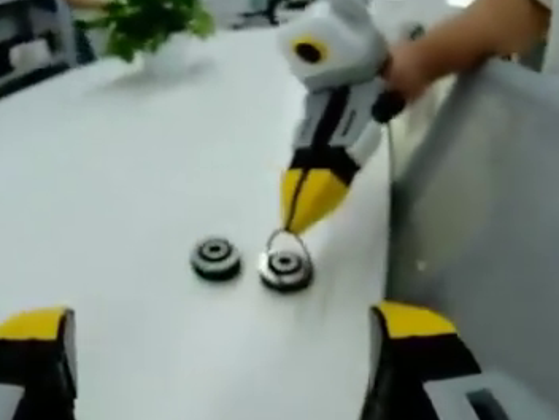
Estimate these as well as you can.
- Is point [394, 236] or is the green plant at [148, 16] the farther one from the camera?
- the green plant at [148, 16]
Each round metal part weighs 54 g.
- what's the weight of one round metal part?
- 54 g
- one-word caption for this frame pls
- Gripping
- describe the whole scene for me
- A white table holds two small round metallic parts side by side. A person's arm reaches in from the upper right, and a white, black and yellow tool has its tip at the right-hand part. There's a green plant at the back, and yellow and black gripper jaws show at the bottom corners.
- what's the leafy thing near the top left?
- a green plant
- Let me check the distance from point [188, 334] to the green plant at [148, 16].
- around 79.2 cm
